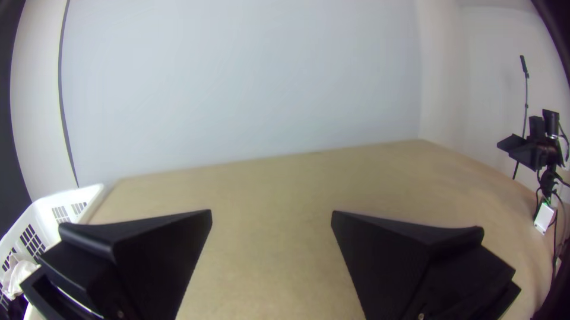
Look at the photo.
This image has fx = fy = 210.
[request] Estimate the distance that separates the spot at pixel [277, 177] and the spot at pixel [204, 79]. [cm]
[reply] About 44.6 cm apart.
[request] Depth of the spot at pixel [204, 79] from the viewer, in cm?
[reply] About 63.8 cm.
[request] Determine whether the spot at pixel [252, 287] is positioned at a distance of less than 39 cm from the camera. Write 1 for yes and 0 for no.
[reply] 1
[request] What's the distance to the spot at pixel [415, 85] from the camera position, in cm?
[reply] Estimated at 88.8 cm.
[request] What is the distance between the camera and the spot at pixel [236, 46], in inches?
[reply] About 24.5 in.
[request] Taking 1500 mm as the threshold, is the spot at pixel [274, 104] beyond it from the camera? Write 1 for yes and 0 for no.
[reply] 0
